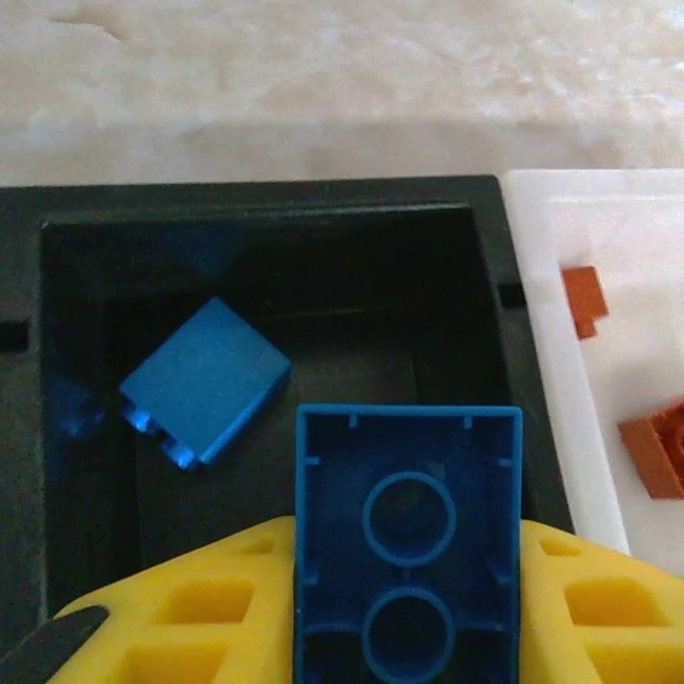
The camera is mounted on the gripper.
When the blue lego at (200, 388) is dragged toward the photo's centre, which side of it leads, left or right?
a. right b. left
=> a
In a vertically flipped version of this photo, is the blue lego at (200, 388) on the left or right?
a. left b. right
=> a
